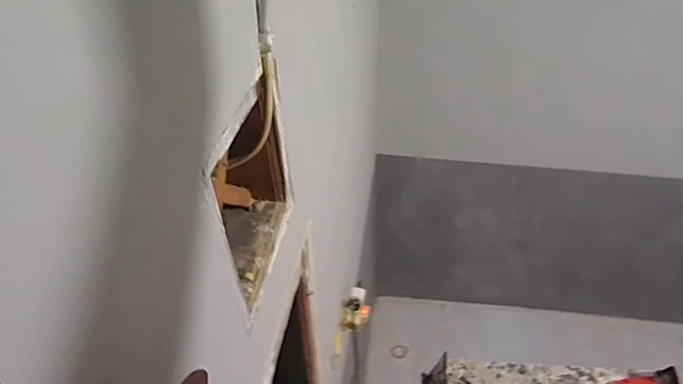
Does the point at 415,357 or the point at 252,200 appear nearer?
the point at 252,200

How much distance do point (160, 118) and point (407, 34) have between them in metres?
2.037

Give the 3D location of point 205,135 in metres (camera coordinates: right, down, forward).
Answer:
(-0.095, -0.040, 0.330)

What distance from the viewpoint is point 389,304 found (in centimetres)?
271.7

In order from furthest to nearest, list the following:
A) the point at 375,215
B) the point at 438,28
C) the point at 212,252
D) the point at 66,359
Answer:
the point at 375,215
the point at 438,28
the point at 212,252
the point at 66,359

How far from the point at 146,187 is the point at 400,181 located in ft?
7.450

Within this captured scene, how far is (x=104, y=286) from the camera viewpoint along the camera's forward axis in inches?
8.67

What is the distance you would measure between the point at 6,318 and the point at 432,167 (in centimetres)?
236.9

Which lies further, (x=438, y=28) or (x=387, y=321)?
(x=387, y=321)

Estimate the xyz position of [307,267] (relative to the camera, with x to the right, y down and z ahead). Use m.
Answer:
(-0.052, 0.121, 0.730)

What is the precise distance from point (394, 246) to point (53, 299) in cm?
256.6

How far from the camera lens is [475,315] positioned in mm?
2617

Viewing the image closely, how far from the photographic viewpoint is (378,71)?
206.2 cm

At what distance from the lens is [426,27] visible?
2138 mm

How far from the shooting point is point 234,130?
1.296 ft

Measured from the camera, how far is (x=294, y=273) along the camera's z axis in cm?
65.9

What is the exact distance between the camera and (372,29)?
6.394 ft

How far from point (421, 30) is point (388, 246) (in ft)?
4.049

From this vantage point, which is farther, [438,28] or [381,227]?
[381,227]

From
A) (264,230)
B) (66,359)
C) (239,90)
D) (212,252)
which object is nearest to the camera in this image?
(66,359)

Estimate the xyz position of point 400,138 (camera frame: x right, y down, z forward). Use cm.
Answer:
(31.4, -28.2, 235.8)

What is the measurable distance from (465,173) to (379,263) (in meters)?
0.765

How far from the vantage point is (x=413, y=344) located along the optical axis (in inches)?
103.42
